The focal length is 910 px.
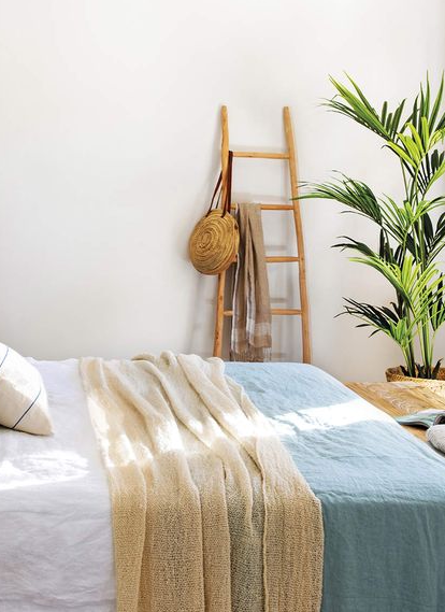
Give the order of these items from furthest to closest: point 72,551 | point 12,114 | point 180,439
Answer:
point 12,114
point 180,439
point 72,551

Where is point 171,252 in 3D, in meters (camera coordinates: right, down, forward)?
(-0.27, -0.28, 4.79)

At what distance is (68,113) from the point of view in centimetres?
458

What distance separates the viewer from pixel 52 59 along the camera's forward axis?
454 cm

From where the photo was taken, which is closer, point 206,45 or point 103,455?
point 103,455

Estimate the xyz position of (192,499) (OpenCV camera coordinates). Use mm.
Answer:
(-68, 433, 2116)

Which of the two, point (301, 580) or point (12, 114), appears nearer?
point (301, 580)

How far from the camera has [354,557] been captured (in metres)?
2.14

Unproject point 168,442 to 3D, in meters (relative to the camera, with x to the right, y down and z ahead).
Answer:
(-0.14, 0.36, 2.46)

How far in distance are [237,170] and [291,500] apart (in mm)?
2929

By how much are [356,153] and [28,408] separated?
292cm

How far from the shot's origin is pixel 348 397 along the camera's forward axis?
311 centimetres

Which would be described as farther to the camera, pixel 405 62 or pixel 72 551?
pixel 405 62

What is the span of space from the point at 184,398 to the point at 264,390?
360 millimetres

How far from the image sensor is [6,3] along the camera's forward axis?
14.6 feet

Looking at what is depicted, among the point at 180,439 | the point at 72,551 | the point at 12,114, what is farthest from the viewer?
the point at 12,114

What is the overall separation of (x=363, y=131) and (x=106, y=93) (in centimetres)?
141

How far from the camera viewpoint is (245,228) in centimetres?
472

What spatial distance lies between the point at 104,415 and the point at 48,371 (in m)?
0.69

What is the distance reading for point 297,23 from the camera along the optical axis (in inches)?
189

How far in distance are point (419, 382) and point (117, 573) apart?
2542 millimetres

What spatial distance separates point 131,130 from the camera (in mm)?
4665

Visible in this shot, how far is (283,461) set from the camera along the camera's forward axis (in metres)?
2.32
